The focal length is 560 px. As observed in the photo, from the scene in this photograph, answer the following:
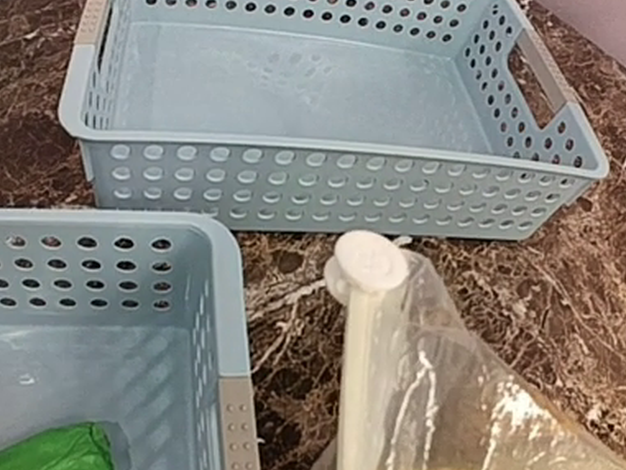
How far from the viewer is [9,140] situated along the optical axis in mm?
314

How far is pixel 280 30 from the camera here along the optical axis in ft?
1.381

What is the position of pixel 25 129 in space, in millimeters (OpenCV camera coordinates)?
(-180, -70, 321)

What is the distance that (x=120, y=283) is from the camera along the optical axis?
0.764 feet

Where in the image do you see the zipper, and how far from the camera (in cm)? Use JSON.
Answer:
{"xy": [355, 429], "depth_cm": 9.2}

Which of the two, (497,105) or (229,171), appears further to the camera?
(497,105)

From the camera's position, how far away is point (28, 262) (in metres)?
0.214

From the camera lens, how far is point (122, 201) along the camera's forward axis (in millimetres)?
270

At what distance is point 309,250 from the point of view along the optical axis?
0.317 metres

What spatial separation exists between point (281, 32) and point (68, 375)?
0.300 metres

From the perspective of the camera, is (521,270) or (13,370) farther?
(521,270)

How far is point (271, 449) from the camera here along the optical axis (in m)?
0.247

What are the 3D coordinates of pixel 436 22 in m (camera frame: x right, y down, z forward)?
(0.097, -0.175, 0.431)

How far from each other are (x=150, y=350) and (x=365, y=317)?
0.591ft

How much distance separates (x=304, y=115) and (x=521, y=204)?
15.4cm

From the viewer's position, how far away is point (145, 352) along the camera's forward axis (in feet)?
0.842

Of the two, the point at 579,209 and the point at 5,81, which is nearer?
the point at 5,81

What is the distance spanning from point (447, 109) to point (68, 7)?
31.0 cm
